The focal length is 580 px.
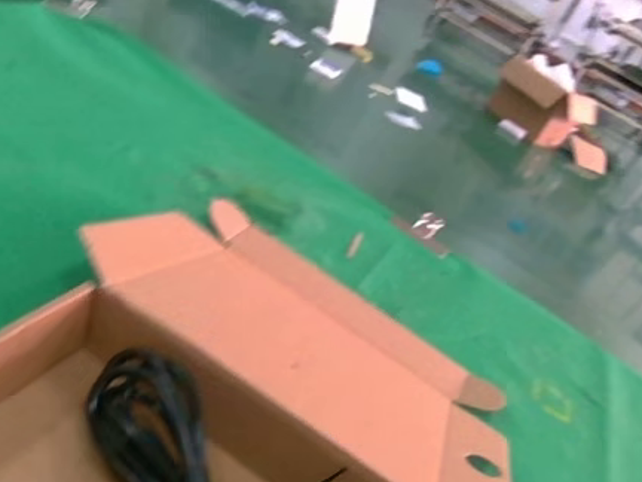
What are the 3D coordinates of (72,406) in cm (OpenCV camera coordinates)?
(-14.3, 9.5, 32.6)

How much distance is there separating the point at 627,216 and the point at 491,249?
1983mm

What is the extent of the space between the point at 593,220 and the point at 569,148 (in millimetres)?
1020

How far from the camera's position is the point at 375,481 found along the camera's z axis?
0.313m

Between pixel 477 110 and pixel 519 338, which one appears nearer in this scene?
pixel 519 338

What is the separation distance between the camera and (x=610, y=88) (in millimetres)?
6151

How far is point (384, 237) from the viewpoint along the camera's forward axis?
64.2cm

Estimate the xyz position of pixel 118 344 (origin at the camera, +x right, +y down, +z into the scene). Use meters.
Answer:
(-0.124, 0.063, 0.351)

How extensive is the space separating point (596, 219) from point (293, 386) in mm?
3899

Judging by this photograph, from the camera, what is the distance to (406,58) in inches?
187.17

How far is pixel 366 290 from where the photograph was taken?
54.5cm

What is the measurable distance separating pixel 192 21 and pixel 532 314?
321.9 centimetres

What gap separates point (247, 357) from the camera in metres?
0.356

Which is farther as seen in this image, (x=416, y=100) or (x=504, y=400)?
(x=416, y=100)

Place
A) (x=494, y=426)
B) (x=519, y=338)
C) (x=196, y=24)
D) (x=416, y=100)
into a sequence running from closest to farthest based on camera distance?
1. (x=494, y=426)
2. (x=519, y=338)
3. (x=196, y=24)
4. (x=416, y=100)

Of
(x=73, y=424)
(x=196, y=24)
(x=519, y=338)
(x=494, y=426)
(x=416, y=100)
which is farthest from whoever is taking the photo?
(x=416, y=100)

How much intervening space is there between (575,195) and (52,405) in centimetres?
412.9

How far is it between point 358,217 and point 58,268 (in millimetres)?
335

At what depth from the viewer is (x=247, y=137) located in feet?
2.276

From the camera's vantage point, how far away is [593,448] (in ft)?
1.638

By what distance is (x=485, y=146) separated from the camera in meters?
3.903

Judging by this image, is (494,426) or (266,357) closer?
(266,357)

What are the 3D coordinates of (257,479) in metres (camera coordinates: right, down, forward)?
(-0.038, 0.142, 0.338)
